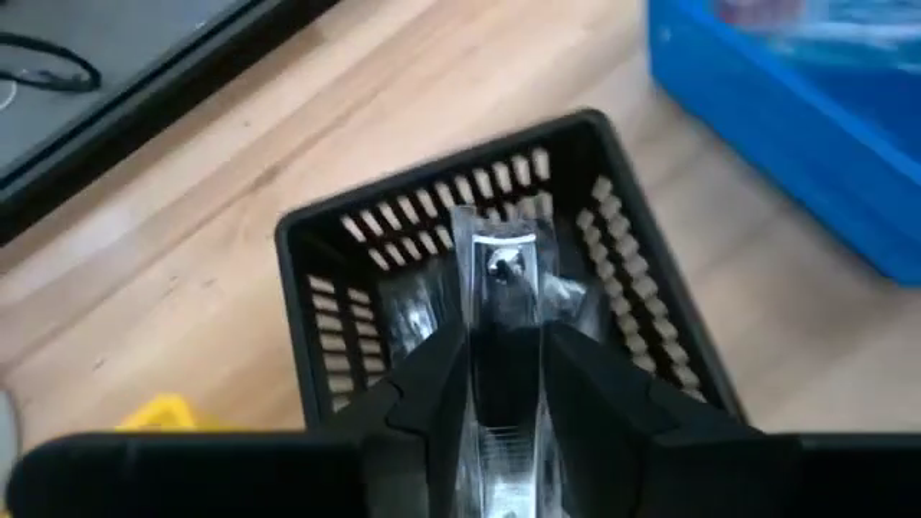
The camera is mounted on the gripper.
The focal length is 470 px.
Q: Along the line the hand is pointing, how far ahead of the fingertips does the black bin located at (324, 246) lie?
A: 57 millimetres
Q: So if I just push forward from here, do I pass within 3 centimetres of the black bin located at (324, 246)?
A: nope
